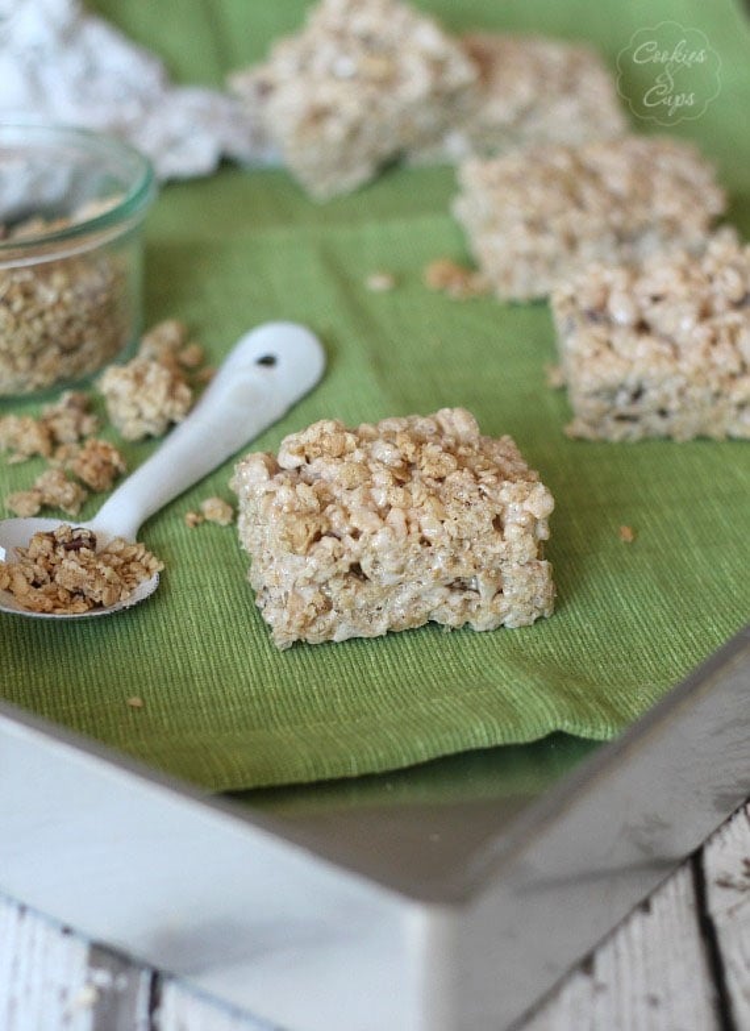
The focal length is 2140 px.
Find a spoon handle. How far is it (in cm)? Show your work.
Location: (221, 420)
Opposite edges: (108, 531), (311, 333)
Apparent span = √((311 − 108)² + (531 − 333)²) = 284 px
Real span ≈ 6.1 cm
Depth = focal length × real span ÷ apparent span = 2140 × 6.1 ÷ 284 = 46.0 cm
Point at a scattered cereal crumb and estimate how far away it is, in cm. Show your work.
Location: (145, 398)
Opposite edges: (99, 389), (191, 404)
Apparent span = √((191 − 99)² + (404 − 389)²) = 93 px
Real span ≈ 2.0 cm
Depth = focal length × real span ÷ apparent span = 2140 × 2.0 ÷ 93 = 46.0 cm
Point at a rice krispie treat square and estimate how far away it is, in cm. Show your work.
Location: (395, 529)
Opposite edges: (240, 529), (548, 529)
Apparent span = 548 − 240 = 308 px
Real span ≈ 5.8 cm
Depth = focal length × real span ÷ apparent span = 2140 × 5.8 ÷ 308 = 40.3 cm
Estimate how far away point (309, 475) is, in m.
0.410
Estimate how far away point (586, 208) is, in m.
0.516
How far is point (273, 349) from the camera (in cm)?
48.0
